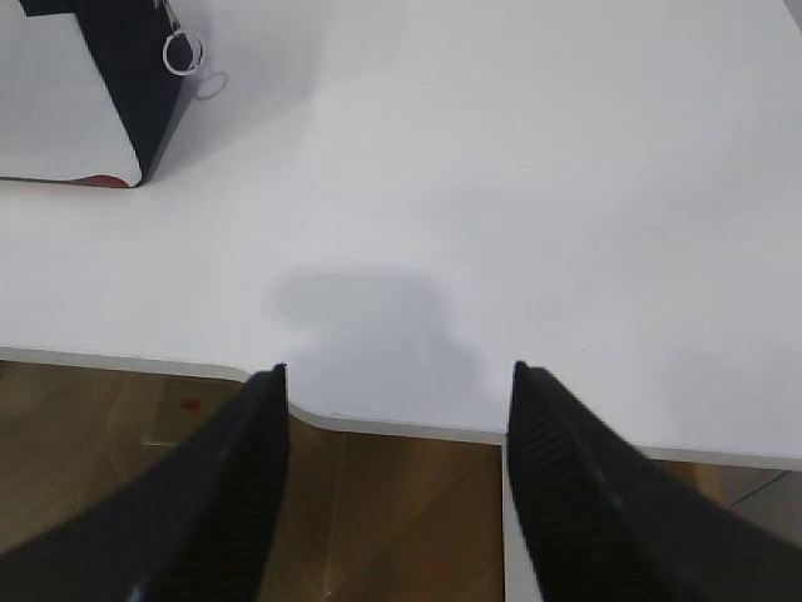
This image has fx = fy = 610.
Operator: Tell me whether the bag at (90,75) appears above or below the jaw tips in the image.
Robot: Above.
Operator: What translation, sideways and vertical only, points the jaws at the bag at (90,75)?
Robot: Left 16.3 cm, then up 3.3 cm.
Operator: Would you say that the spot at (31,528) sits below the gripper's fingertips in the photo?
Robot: Yes.
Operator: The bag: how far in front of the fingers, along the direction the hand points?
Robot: 26.0 cm.
